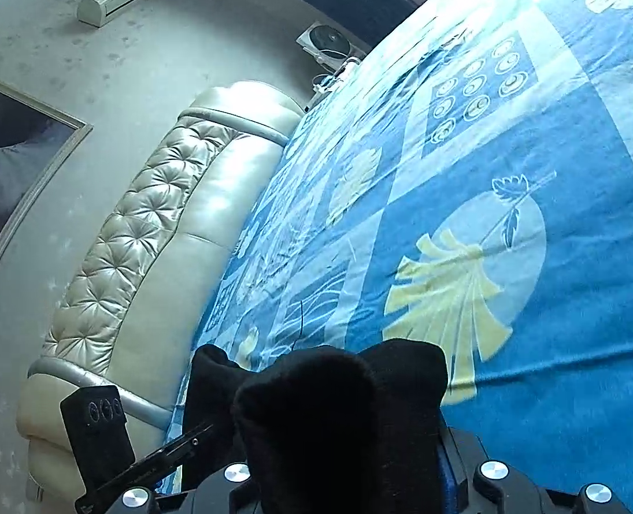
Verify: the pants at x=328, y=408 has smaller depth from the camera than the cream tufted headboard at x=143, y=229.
Yes.
